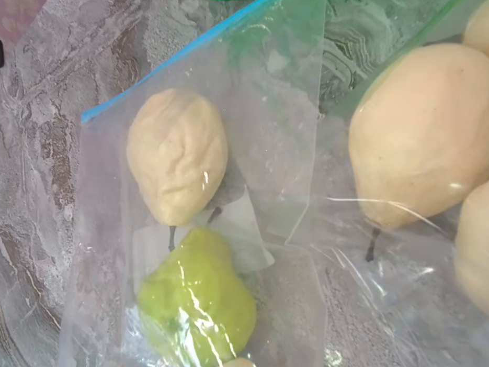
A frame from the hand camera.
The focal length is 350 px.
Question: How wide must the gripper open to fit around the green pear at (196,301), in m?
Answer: 0.068 m or so.

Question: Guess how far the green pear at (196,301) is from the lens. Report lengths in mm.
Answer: I'd estimate 204 mm.

